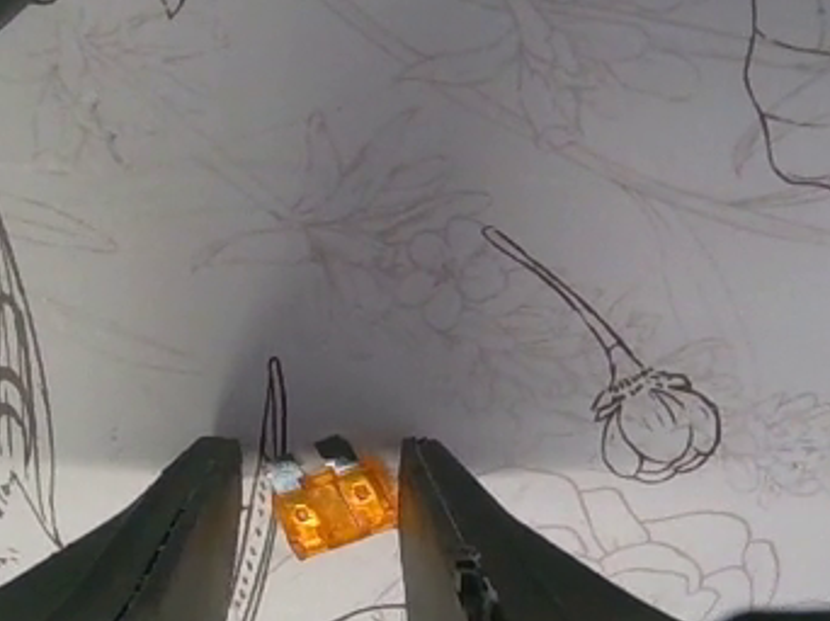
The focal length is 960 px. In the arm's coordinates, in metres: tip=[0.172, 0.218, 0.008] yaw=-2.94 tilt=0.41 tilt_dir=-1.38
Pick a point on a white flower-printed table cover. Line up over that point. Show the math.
White flower-printed table cover: at (620, 115)
Going straight down, the gripper lands at: (297, 448)
Offset right in the picture ≈ 0.044 m
Offset up in the picture ≈ 0.053 m
Picture right, in the arm's axes = (cos(yaw), sin(yaw)) = (cos(-2.94), sin(-2.94)) = (-0.980, -0.200)
Picture up, in the arm's axes = (-sin(yaw), cos(yaw)) = (0.200, -0.980)
Move = offset right · picture right + offset up · picture up = 0.044 · (-0.980, -0.200) + 0.053 · (0.200, -0.980) = (-0.033, -0.061) m
New position = tip + move = (0.172, 0.218) + (-0.033, -0.061) = (0.139, 0.157) m
Distance to move = √((-0.033)² + (-0.061)²) = 0.069 m
Lined up before moving (within 0.02 m)? 0.069 ≥ 0.02, so no
